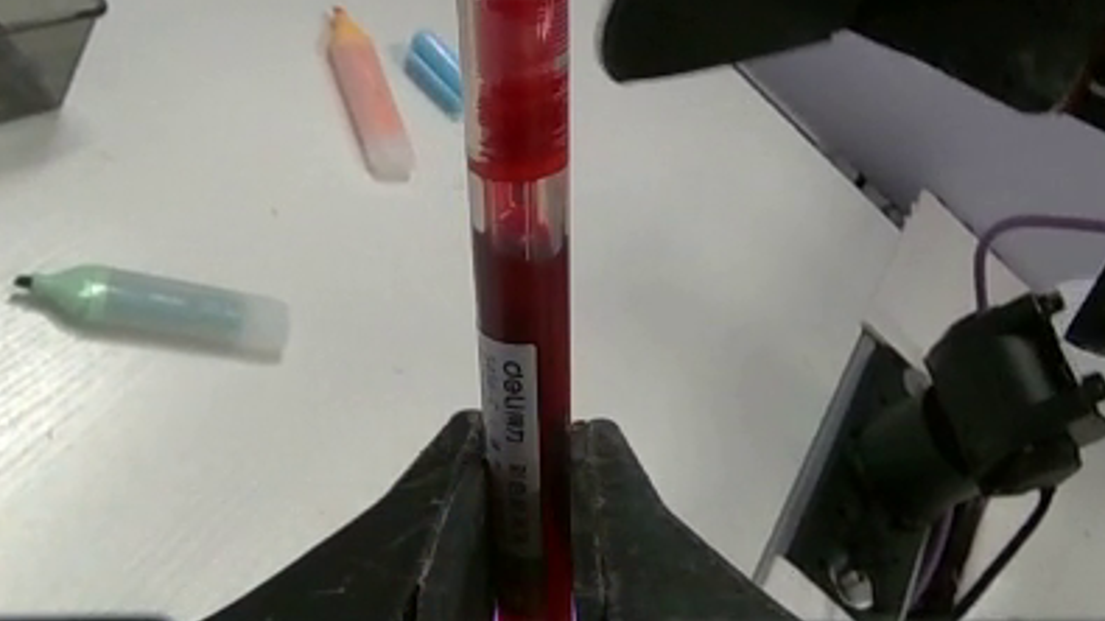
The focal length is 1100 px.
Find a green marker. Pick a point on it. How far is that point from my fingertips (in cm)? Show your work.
Where the fingertips would meet: pixel (535, 437), depth ≈ 14.9 cm
Green marker: pixel (96, 295), depth ≈ 41.4 cm
Ahead = object depth − fingertip depth = 41.4 − 14.9 = 26.5 cm
Right of the fingertips ≈ -17.7 cm
Down from the fingertips ≈ -2.5 cm
Total distance = √(ahead² + right² + down²) = √(26.5² + (-17.7)² + (-2.5)²) = 32.0 cm
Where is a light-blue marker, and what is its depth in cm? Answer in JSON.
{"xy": [432, 62], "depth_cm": 58.6}
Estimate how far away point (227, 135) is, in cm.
50.1
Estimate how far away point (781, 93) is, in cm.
83.9
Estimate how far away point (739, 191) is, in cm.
70.8
